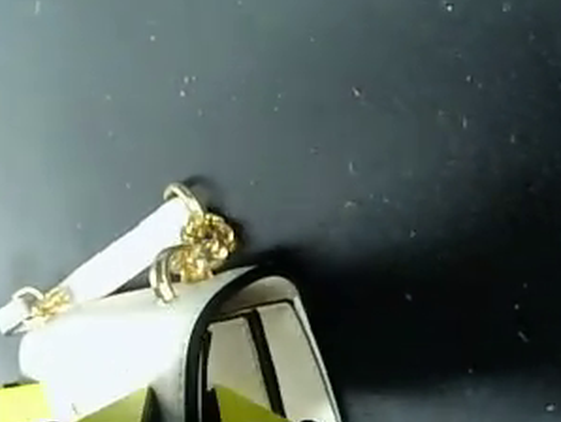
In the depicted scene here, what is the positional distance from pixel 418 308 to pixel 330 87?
64mm

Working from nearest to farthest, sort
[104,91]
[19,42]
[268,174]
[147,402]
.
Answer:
[147,402], [268,174], [104,91], [19,42]

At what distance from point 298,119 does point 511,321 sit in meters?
0.080

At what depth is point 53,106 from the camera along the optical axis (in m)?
0.195

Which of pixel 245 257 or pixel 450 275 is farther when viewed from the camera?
pixel 245 257

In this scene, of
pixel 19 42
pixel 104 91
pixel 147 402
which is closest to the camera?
pixel 147 402

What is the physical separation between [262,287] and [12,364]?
0.453m

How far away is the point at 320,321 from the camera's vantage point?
121 mm

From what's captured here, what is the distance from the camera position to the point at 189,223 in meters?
0.138

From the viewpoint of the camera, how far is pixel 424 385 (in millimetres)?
104

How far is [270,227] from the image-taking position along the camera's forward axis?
127 mm

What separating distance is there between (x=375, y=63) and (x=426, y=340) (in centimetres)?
7.4

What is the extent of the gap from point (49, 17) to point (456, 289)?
9.28 inches

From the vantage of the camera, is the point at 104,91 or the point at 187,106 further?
the point at 104,91

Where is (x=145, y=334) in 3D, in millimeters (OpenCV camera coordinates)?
(-39, 37, 109)

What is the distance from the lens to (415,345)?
0.105 metres

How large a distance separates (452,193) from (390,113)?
25 millimetres

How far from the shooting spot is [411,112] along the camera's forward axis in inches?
3.76

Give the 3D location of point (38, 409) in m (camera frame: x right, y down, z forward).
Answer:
(-0.127, 0.109, 0.168)

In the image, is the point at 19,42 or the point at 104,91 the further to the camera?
the point at 19,42

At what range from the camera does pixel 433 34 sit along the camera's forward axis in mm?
87

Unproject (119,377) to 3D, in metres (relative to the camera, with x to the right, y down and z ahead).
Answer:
(-0.051, 0.055, 0.115)

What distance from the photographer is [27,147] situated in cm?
22.9
